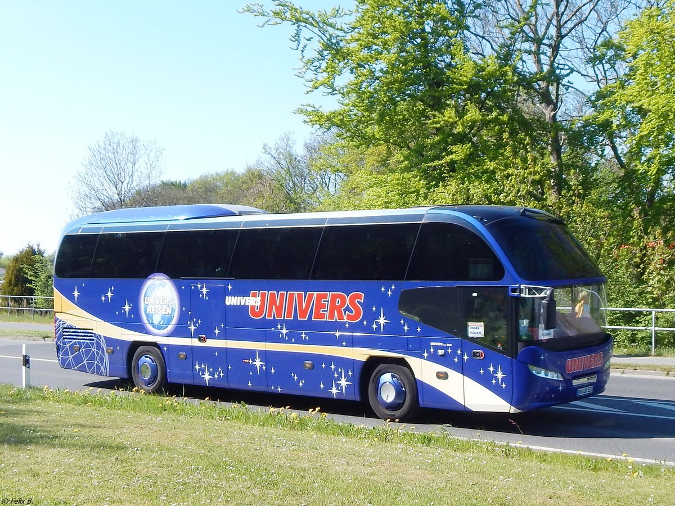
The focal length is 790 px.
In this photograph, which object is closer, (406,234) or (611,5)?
(406,234)

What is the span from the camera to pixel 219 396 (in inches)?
631

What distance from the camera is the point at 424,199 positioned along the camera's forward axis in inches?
1100

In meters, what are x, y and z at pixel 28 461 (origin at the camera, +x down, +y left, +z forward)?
(1.99, 2.93, 7.54)

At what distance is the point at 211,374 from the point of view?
581 inches

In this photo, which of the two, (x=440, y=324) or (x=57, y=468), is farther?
(x=440, y=324)

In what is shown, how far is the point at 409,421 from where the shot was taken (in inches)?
485

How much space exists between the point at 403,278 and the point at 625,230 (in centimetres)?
1683

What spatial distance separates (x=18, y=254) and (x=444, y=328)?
3946 cm

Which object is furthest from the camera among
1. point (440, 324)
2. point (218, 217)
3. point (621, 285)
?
point (621, 285)

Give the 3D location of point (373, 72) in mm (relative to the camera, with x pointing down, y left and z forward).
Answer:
(-6665, -1337, 29219)

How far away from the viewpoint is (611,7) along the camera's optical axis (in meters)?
32.7

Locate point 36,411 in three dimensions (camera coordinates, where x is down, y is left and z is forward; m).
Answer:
(2.25, 4.28, 11.29)

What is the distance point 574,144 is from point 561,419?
64.4 ft

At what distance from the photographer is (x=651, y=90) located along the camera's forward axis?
25.4 meters

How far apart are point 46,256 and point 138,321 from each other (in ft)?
97.9

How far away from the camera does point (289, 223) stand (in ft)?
45.9

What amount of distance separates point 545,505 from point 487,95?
25.0 m

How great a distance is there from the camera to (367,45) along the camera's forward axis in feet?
96.0

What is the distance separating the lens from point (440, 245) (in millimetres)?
11945

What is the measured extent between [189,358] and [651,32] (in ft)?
60.6

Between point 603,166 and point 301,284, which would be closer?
point 301,284

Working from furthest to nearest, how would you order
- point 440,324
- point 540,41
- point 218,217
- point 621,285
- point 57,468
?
point 540,41 → point 621,285 → point 218,217 → point 440,324 → point 57,468
